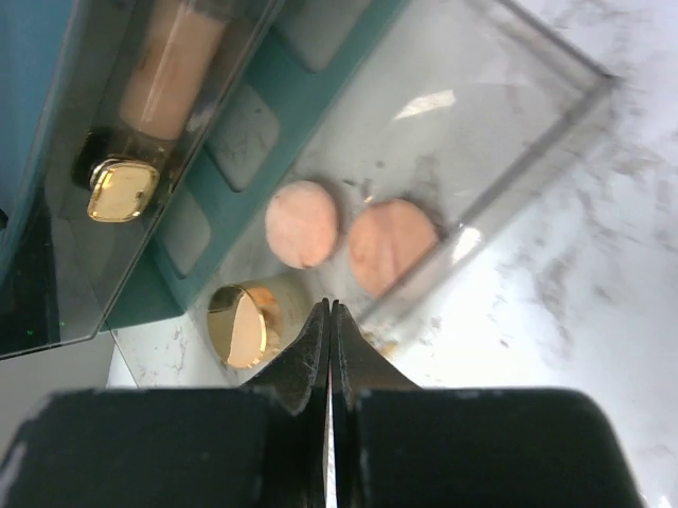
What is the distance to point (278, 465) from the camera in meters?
0.040

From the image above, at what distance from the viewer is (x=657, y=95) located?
17.5 centimetres

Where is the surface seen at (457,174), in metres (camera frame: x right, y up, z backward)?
(0.066, 0.045, -0.229)

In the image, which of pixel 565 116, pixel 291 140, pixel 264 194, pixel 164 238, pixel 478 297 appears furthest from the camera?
pixel 164 238

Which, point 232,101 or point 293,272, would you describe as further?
point 232,101

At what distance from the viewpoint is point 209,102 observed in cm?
21.2

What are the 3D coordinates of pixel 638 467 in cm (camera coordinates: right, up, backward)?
(13.7, -9.6, -18.6)

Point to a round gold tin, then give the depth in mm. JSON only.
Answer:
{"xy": [242, 326], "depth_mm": 262}

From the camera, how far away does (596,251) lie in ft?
0.628

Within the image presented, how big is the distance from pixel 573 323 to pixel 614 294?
0.074ft

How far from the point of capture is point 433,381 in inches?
9.60

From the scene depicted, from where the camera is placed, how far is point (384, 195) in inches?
10.08

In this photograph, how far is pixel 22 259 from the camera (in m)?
0.218

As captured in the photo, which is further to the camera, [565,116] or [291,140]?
[291,140]

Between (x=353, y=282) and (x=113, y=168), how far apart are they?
6.00 inches

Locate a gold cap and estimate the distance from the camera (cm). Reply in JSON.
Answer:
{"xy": [122, 188], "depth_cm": 19.8}

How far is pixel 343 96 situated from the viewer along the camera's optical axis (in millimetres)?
269

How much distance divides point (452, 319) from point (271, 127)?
186 mm
